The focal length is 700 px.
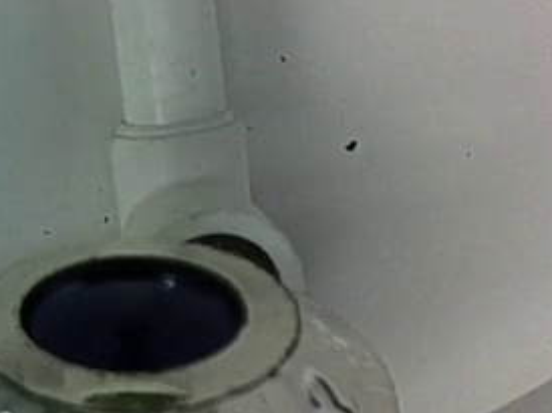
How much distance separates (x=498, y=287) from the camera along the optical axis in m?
0.285

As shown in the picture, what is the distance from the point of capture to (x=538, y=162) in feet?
0.944

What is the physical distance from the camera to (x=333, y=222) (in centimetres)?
22.6

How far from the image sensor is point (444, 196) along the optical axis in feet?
0.837

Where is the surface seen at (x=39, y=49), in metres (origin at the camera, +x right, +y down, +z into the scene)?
(-0.058, -0.040, 0.163)

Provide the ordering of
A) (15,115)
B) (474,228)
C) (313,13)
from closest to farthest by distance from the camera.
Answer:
(15,115) → (313,13) → (474,228)

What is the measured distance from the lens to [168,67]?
0.156m

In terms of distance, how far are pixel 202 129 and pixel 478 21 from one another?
0.470ft

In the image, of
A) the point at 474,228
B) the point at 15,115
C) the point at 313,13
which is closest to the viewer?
the point at 15,115

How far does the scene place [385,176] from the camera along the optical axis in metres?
0.236

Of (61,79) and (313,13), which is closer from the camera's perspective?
(61,79)

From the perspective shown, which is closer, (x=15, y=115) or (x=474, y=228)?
(x=15, y=115)

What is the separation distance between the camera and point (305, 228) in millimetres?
220

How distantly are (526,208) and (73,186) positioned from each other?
0.196 m

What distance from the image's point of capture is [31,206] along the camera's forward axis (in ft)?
0.554

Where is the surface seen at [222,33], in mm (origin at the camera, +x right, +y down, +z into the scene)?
(-14, -49, 192)

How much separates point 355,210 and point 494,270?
8.7cm

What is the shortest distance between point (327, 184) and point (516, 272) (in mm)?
118

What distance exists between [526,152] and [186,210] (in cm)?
17.8

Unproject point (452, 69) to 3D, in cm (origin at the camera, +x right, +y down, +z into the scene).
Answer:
(6.6, -4.9, 24.7)

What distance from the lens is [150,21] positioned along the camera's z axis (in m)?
0.153

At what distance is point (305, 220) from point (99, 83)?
0.080 metres
